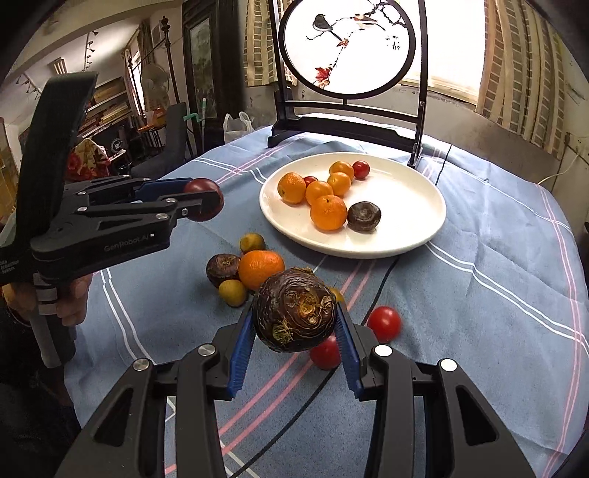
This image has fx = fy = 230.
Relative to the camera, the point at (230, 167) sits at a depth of 44.2 centimetres.
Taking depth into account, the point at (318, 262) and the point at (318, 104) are 40.6 centimetres apart.
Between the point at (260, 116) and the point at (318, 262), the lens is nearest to the point at (318, 262).
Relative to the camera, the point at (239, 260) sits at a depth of 24.0 centimetres.
